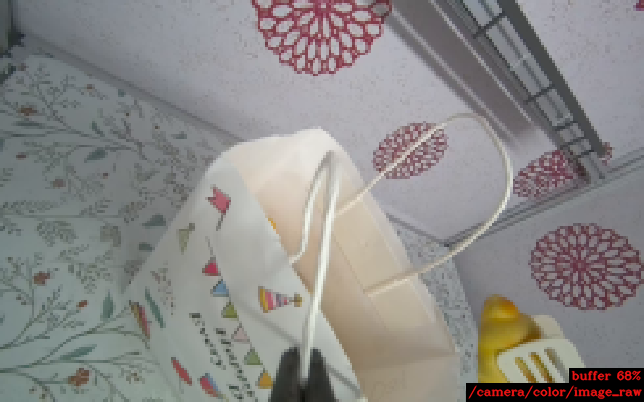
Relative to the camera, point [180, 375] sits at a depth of 24.2 centimeters.
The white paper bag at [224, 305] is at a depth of 16.4 centimeters.
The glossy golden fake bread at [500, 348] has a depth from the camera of 24.7 centimeters.
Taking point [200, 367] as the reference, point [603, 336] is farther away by 48.6 centimeters.
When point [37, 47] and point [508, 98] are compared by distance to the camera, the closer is point [37, 47].
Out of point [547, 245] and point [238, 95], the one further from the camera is point [547, 245].
